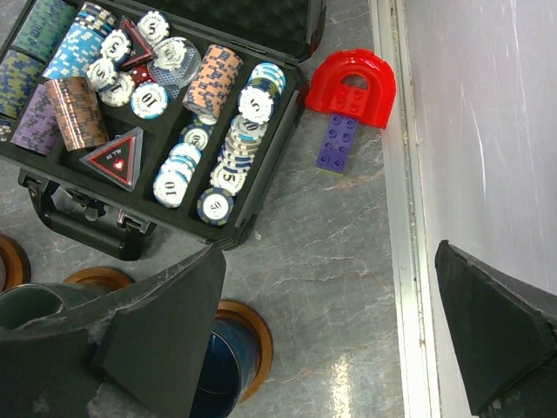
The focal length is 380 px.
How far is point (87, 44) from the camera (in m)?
0.40
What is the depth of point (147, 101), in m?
0.40
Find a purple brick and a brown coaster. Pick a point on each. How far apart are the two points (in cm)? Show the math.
Purple brick: pixel (338, 139), depth ≈ 42.1 cm
Brown coaster: pixel (233, 311), depth ≈ 40.5 cm
Difference across the image ≈ 21.9 cm
Depth difference = 42.1 - 40.5 = 1.6 cm
Total distance = √(difference across the image² + depth difference²) = √(21.9² + 1.6²) = 22.0 cm
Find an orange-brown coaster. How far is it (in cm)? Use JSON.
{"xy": [97, 276], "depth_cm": 41.6}
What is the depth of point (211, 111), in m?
0.39
